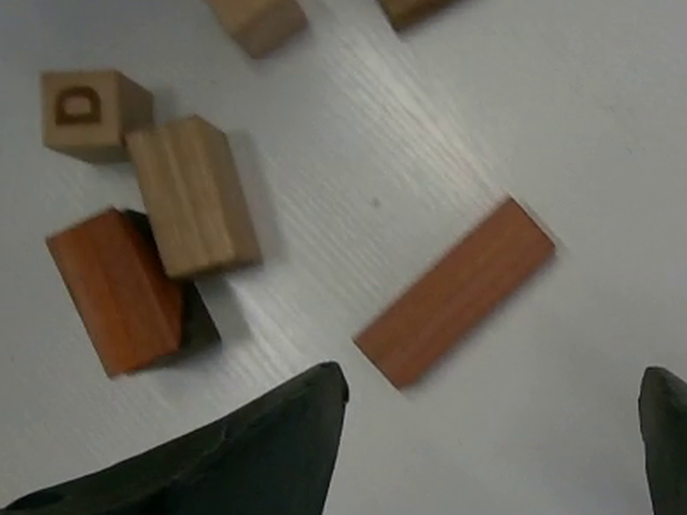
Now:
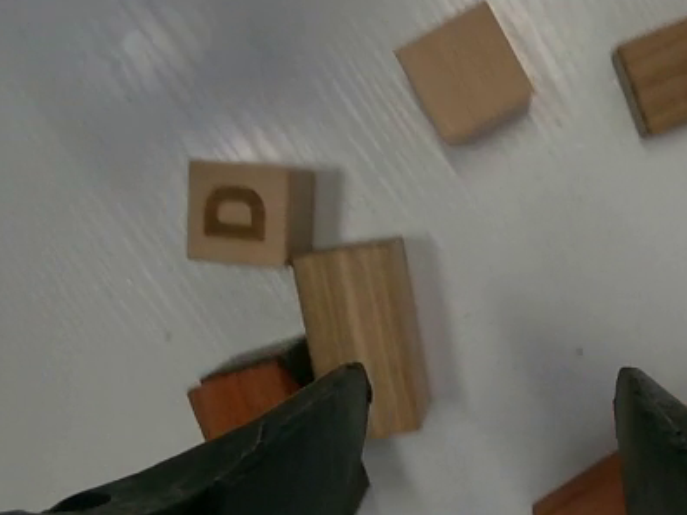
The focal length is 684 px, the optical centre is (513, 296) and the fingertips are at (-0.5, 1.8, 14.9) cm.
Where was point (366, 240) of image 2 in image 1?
[184, 118]
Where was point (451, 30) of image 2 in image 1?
out of view
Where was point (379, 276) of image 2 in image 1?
[197, 145]
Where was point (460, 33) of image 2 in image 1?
out of view
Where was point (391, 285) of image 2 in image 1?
[209, 151]
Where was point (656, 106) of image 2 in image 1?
out of view
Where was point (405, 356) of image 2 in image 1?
[226, 207]
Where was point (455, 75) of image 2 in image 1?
out of view
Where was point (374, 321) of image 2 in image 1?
[196, 179]
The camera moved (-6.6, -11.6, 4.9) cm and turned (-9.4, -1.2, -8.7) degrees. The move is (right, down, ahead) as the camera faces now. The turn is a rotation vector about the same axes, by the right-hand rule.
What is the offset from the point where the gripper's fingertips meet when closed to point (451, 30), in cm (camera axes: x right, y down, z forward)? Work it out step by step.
Match in image 1: out of view, so can't triangulate
Depth by eye ≈ 19.3 cm
Right of the camera = (x - centre x) · depth / focal length = (451 - 513) · 19.3 / 684 = -1.7 cm
Down from the camera = (y - centre y) · depth / focal length = (30 - 296) · 19.3 / 684 = -7.5 cm
From the fingertips = (right, down, depth) - fingertips = (-1.7, -7.5, 19.3) - (-0.5, 1.8, 14.9) = (-1.2, -9.3, 4.4) cm
Would the fingertips close on that exact spot? no
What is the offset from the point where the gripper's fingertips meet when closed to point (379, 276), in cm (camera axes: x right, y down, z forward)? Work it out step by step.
Match in image 1: (197, 145)
Lens distortion: small
Without the rotation = (197, 145) rotated by (9.4, 1.2, 8.7) degrees = (233, -24)
Disparity in y = -24 - 276 = -300 px
Pixels from centre = -24 - 296 = -320 px
Depth = (focal length · move down - pixels from centre · move ahead) / disparity = (684 · (-11.6) - (-320) · 4.9) / (-300) = (-7934.4 - (-1568)) / (-300) = -6366.4 / (-300) = 21.2 cm
Right of the camera = (x - centre x) · depth / focal length = (379 - 513) · 21.2 / 684 = -4.2 cm
Down from the camera = (y - centre y) · depth / focal length = (276 - 296) · 21.2 / 684 = -0.6 cm
From the fingertips = (right, down, depth) - fingertips = (-4.2, -0.6, 21.2) - (-0.5, 1.8, 14.9) = (-3.7, -2.4, 6.3) cm
Would the fingertips close on that exact spot? no
